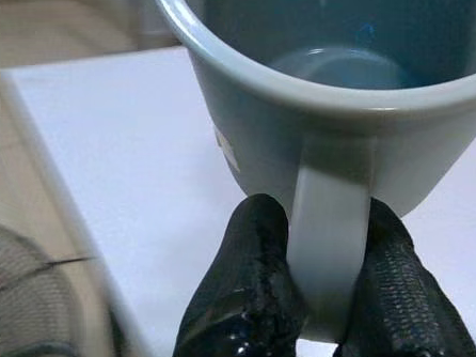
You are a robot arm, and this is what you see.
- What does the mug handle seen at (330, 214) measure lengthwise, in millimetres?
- 34 mm.
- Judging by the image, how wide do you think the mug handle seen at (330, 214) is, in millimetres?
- 12 mm.
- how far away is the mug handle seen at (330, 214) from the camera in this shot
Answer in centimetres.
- 6.9 cm.
